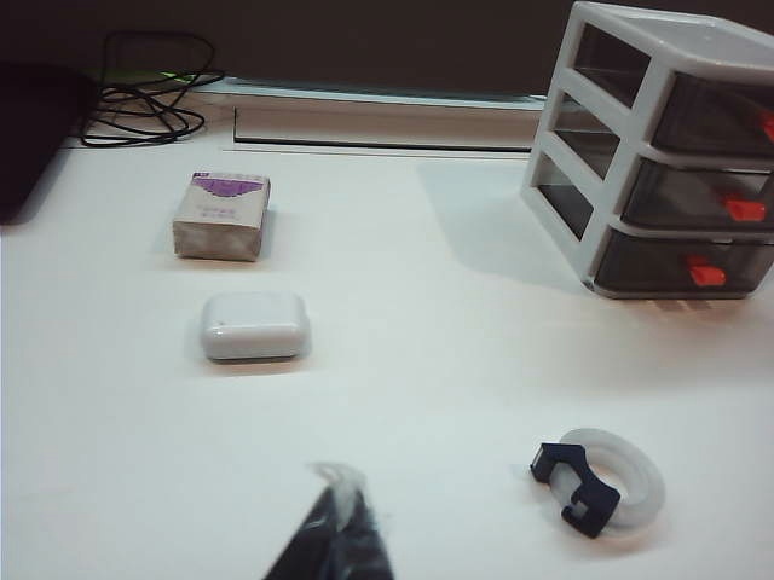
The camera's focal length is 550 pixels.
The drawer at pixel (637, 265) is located 32.9 cm from the end effector's fingertips.
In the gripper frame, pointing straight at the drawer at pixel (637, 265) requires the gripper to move down.
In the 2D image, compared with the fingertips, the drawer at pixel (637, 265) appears higher.
